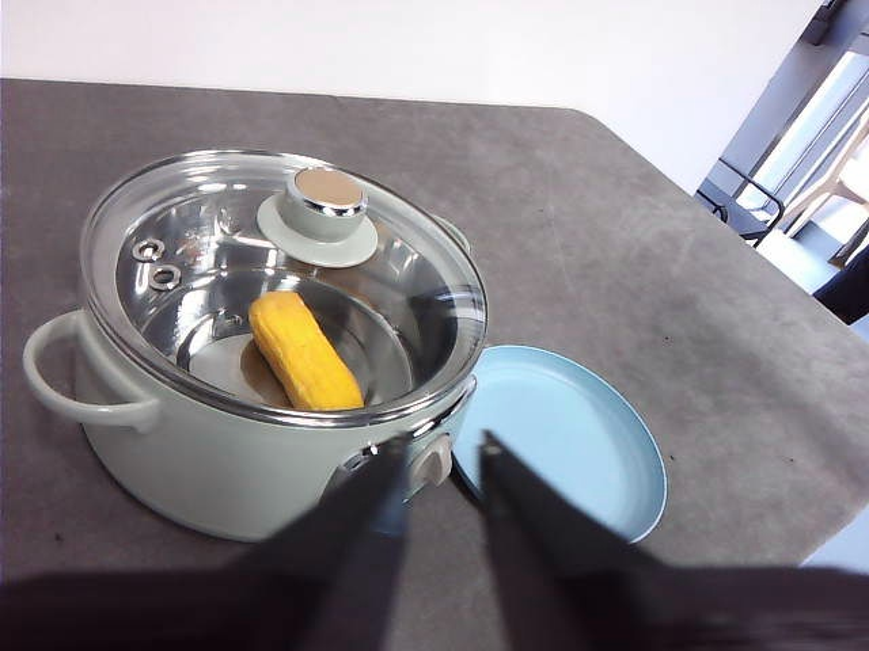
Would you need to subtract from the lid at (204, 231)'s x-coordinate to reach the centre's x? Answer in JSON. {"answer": "no"}
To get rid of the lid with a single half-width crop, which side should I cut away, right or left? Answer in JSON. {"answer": "left"}
